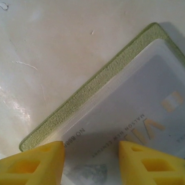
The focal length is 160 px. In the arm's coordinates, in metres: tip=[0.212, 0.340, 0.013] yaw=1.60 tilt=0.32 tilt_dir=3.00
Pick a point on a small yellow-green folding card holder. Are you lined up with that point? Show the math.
Small yellow-green folding card holder: pixel (90, 90)
Where the gripper would land: (91, 148)
Gap right in the picture ≈ 0.000 m
Gap up in the picture ≈ 0.034 m
Picture right, in the arm's axes = (cos(yaw), sin(yaw)) = (cos(1.60), sin(1.60)) = (-0.029, 1.000)
Picture up, in the arm's axes = (-sin(yaw), cos(yaw)) = (-1.000, -0.029)
Move = gap right × picture right + gap up × picture up = 0.000 × (-0.029, 1.000) + 0.034 × (-1.000, -0.029) = (-0.034, -0.001) m
New position = tip + move = (0.212, 0.340) + (-0.034, -0.001) = (0.178, 0.339) m
Length of the move = √((-0.034)² + (-0.001)²) = 0.034 m
Lined up (within 0.02 m)? 0.034 ≥ 0.02, so no
